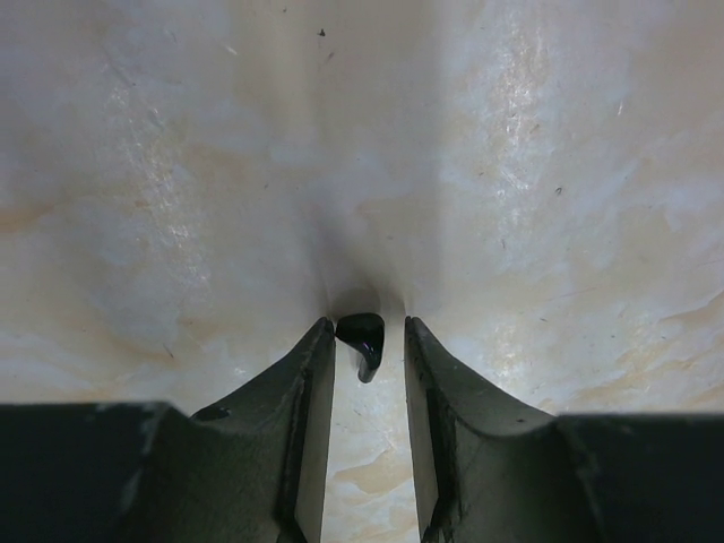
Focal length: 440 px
Q1. At what distance from the camera does the point at (439, 279) appear?
A1. Around 14.6 cm.

Q2. At what distance from the camera does the point at (704, 197) appear?
A2. Around 14.1 cm.

Q3. At what distance from the camera does the point at (670, 290) appear?
A3. Around 16.1 cm.

Q4. At what distance from the camera does the point at (656, 112) appear?
A4. Around 12.4 cm.

Q5. At what distance from the camera does the point at (612, 318) appear?
A5. Around 16.6 cm.

